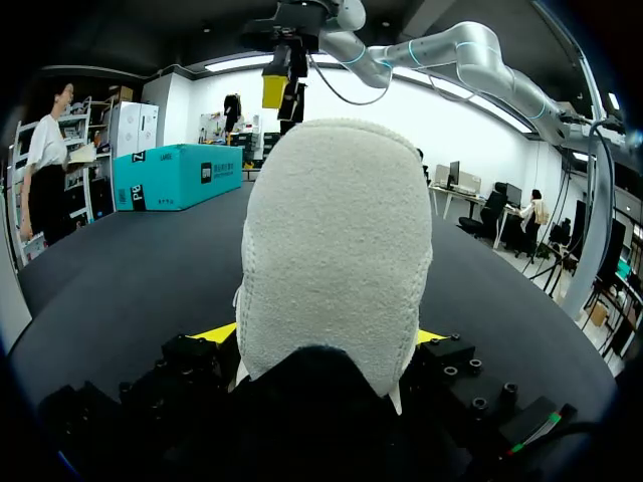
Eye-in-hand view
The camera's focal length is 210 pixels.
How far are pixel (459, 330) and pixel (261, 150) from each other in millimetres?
3092 millimetres
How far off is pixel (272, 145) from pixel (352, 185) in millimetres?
2930 millimetres
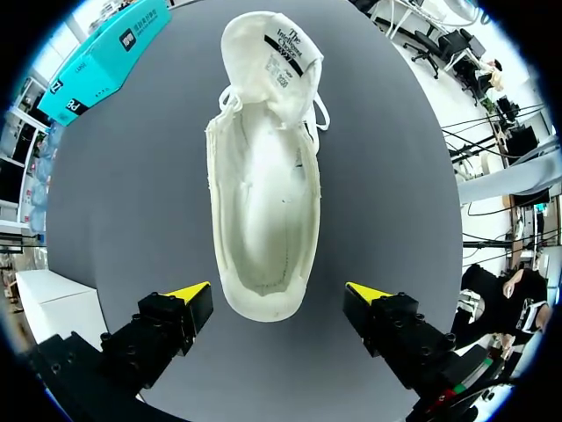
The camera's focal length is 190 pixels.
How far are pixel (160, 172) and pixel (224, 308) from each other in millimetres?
192 millimetres
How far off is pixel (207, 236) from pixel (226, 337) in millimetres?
130 millimetres
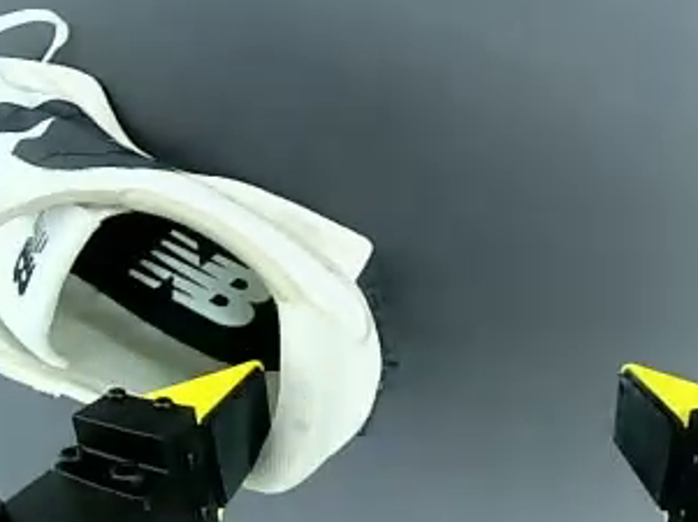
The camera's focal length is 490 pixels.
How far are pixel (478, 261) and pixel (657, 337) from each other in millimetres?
115 millimetres
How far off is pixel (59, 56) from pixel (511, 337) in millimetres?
271 millimetres
